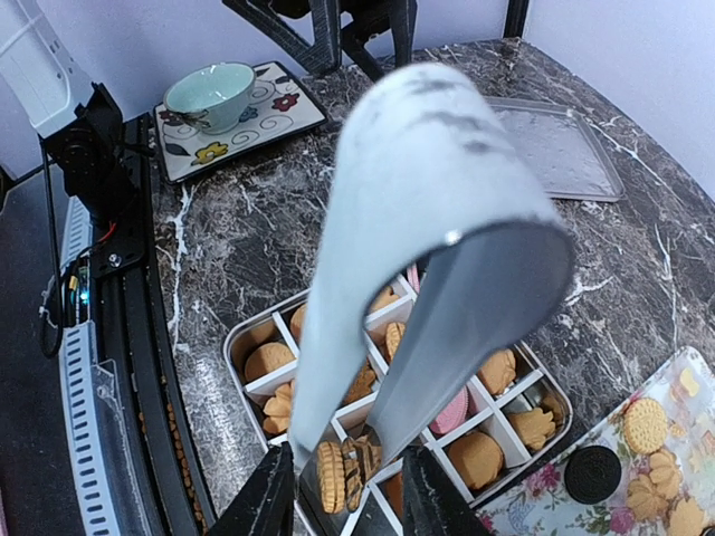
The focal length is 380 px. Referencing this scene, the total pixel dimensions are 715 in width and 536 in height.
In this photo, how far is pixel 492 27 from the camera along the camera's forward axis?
2.057ft

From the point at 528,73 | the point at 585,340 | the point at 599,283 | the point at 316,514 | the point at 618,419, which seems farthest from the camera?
the point at 528,73

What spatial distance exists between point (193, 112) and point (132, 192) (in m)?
0.116

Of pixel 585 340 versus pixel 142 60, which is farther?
pixel 142 60

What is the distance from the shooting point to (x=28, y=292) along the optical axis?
0.347 metres

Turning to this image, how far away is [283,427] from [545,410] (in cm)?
18.4

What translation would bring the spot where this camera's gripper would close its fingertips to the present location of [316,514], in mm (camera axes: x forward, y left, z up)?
(110, 19, -100)

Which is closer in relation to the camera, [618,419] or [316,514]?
[316,514]

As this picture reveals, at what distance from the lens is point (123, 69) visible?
18.00 inches

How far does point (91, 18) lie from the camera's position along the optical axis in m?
0.372

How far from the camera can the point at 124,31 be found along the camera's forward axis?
41.3 cm

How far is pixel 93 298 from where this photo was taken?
0.339 m

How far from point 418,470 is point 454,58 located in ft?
2.095

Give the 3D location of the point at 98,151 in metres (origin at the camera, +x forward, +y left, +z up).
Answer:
(0.301, 0.236, 0.112)

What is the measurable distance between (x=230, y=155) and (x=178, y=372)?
24.8 cm

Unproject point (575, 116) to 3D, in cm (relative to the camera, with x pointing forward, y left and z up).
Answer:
(45.5, -33.1, 21.9)

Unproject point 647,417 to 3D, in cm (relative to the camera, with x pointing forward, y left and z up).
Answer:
(23.0, -24.6, -12.1)

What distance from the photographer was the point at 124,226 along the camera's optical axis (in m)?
0.378

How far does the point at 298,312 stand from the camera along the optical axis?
27.5 cm

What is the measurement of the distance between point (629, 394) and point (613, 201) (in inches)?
8.92

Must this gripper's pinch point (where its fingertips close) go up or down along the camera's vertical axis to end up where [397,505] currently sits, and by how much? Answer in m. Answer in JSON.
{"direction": "down", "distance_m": 0.094}

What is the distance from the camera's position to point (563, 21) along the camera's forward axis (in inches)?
20.74

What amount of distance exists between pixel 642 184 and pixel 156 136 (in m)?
0.650

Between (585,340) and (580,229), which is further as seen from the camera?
(580,229)

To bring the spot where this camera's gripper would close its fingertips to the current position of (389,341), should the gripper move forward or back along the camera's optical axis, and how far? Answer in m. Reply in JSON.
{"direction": "forward", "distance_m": 0.165}

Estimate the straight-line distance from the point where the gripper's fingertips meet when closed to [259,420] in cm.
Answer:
15.3

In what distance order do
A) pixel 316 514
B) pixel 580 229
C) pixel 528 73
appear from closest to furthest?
pixel 316 514 < pixel 580 229 < pixel 528 73
